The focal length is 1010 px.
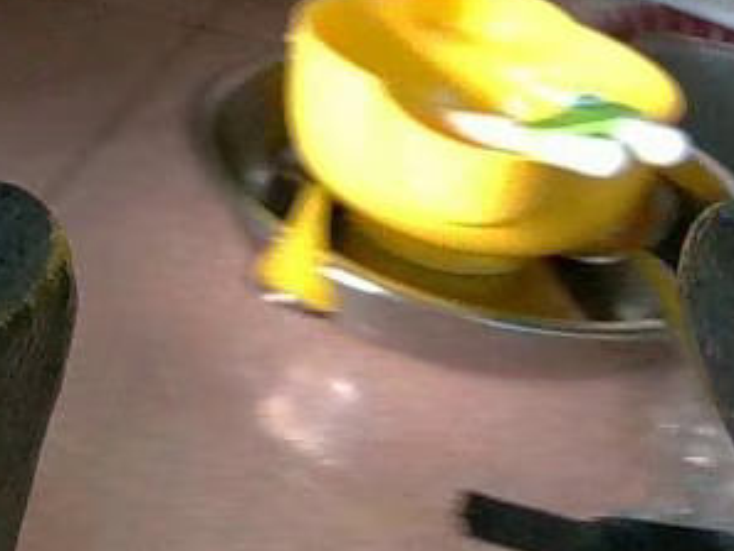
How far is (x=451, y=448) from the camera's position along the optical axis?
22.7 centimetres

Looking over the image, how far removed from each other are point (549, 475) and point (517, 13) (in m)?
0.172

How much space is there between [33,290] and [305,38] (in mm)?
191

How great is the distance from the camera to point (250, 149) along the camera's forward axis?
28.7cm

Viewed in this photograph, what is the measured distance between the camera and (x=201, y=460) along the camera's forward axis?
0.209 metres

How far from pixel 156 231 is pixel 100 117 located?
7.1 centimetres

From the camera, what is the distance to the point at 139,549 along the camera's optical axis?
0.189 meters

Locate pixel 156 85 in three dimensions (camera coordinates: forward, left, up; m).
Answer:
(0.357, 0.076, 0.069)

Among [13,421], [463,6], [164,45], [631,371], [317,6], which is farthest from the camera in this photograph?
[164,45]

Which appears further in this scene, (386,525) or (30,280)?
(386,525)

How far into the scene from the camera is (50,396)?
9.4cm

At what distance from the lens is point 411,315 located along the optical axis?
0.236 m

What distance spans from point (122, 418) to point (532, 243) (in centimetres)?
10.7

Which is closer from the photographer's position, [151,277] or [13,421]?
[13,421]

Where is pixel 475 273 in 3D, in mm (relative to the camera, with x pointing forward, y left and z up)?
(279, -30, 1)

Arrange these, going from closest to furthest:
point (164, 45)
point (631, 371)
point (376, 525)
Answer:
point (376, 525) < point (631, 371) < point (164, 45)

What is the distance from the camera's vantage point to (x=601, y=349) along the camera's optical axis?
23.5 centimetres

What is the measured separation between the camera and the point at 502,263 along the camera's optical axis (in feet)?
0.911

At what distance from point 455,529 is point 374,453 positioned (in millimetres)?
25

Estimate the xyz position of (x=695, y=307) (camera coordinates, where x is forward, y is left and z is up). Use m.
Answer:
(0.105, -0.034, -0.003)

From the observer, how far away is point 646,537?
0.687 ft

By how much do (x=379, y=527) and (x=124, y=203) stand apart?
129 millimetres

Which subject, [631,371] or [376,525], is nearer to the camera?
[376,525]
